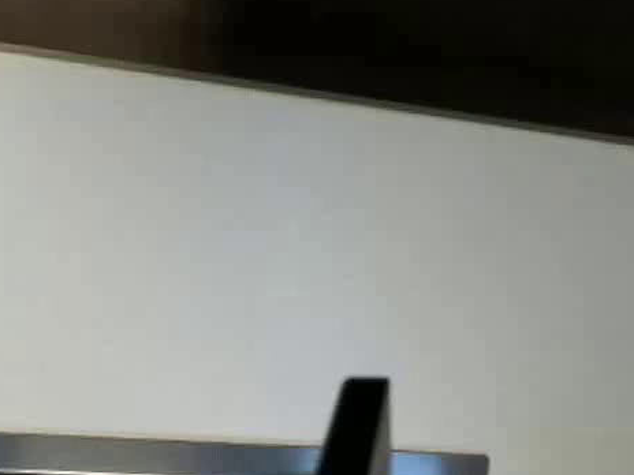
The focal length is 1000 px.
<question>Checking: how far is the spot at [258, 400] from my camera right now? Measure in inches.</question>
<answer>17.3 inches or so.</answer>
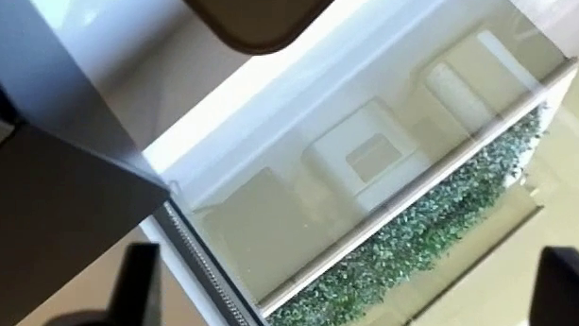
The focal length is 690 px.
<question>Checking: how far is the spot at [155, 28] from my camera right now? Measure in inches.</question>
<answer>35.7 inches or so.</answer>
